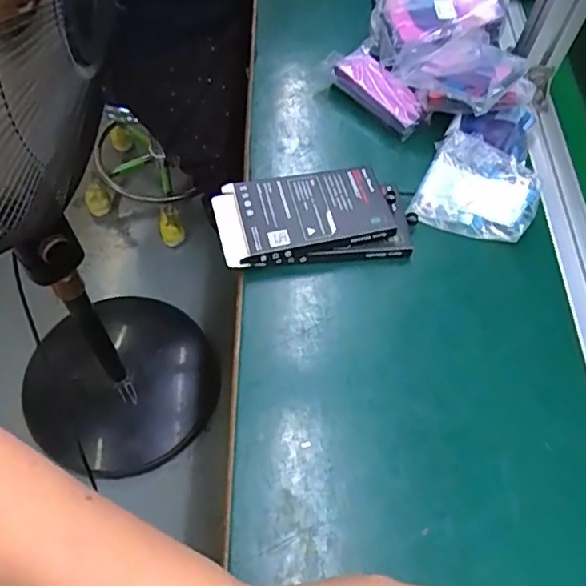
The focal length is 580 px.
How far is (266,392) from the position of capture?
1.511 feet

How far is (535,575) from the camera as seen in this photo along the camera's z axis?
41.5 centimetres

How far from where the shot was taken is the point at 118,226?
1.425 metres

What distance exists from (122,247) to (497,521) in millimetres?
1139

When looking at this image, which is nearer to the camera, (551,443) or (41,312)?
(551,443)

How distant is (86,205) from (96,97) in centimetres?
96.8

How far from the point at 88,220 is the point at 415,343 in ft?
3.698

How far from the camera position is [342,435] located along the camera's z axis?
1.470 ft

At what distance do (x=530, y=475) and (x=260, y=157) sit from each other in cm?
37.2

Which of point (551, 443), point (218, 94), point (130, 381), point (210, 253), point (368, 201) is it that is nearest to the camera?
point (551, 443)

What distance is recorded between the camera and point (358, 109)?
62.6cm

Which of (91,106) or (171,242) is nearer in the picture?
(91,106)

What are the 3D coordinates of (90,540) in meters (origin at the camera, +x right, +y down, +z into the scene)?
(-0.085, 0.104, 0.244)

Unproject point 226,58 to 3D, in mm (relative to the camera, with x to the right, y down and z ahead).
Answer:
(-113, -399, 993)

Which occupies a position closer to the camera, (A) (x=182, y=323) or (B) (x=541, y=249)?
(B) (x=541, y=249)

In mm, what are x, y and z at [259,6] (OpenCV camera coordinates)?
(-39, -338, 687)

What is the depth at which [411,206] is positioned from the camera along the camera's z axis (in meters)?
0.546

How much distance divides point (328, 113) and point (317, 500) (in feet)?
1.302

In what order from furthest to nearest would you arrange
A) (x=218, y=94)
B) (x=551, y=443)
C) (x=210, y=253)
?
(x=210, y=253) → (x=218, y=94) → (x=551, y=443)

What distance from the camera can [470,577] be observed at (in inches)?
16.04

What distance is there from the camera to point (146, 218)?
1395mm

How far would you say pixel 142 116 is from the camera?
1.117 meters

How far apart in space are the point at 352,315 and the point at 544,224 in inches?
7.91
